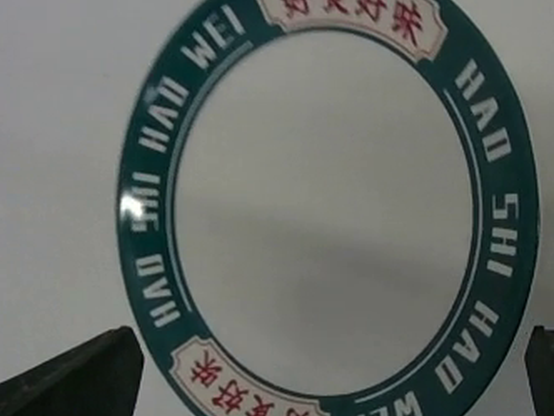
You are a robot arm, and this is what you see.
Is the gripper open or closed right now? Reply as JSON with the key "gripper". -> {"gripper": "open"}
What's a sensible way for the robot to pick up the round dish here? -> Grip it gently by the rim and keep it level so it doesn't slip or chip.
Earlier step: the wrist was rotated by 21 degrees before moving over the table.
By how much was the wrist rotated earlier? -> 21 degrees
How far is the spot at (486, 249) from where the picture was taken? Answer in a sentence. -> It's roughly 19.9 cm from the lens.
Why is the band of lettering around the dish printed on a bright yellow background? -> The band isn't yellow; its background is dark green.
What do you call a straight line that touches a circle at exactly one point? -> It is called a tangent.
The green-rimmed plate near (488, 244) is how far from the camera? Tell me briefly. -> Roughly 19.9 cm.
